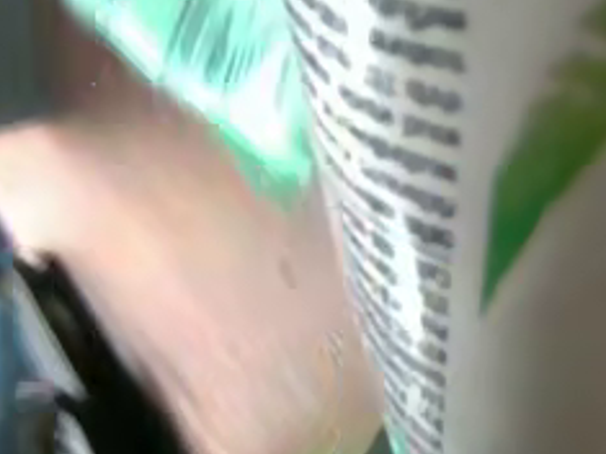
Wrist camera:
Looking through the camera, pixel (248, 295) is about 268 mm away.
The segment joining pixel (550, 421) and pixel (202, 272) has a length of 240 mm.
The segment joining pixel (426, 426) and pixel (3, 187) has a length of 533 mm.
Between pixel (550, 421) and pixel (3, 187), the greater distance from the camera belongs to pixel (3, 187).
